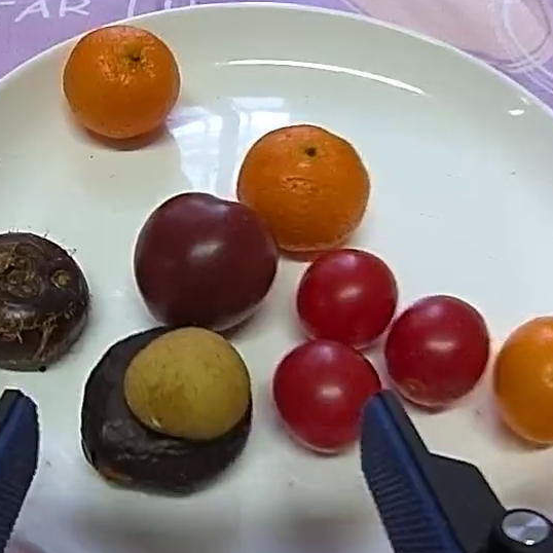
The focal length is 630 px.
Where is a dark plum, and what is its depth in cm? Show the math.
Location: (203, 260)
Edges: (133, 256), (277, 266)
Size in pixels = sqrt((277 - 133)**2 + (266 - 256)**2) = 144 px
Actual size ~ 4.1 cm
Distance = focal length * actual size / size in pixels = 630 * 4.1 / 144 = 17.9 cm
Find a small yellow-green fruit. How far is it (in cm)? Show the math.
Location: (186, 382)
Edges: (123, 384), (250, 384)
Size in pixels = 250 - 123 = 127 px
Actual size ~ 2.8 cm
Distance = focal length * actual size / size in pixels = 630 * 2.8 / 127 = 13.9 cm
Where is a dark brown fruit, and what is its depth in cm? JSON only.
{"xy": [156, 442], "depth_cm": 14.7}
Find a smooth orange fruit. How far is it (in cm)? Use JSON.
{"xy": [548, 379], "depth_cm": 14.6}
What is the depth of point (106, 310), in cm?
20.0
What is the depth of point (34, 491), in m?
0.144
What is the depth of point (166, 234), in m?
0.174
